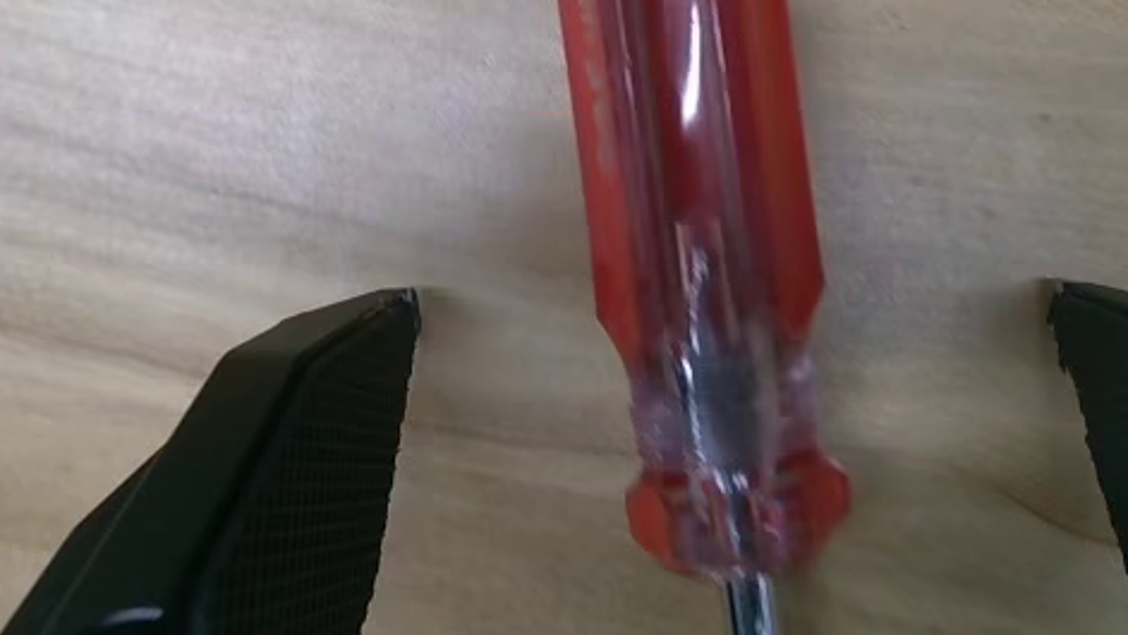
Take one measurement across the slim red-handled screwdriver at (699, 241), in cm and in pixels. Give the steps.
Physical size ≈ 2.3 cm
Edge pixels: (593, 255), (816, 226)
Size in pixels = √((816 - 593)² + (255 - 226)²) = 225 px
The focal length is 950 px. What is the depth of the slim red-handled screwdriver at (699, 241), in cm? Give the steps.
Depth = focal length · physical size / size in pixels = 950 · 2.3 / 225 = 9.7 cm
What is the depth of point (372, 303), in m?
0.090
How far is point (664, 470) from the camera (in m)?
0.094
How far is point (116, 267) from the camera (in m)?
0.109
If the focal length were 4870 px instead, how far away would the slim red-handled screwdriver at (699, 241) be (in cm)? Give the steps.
Depth = focal length · physical size / size in pixels = 4870 · 2.3 / 225 = 49.8 cm
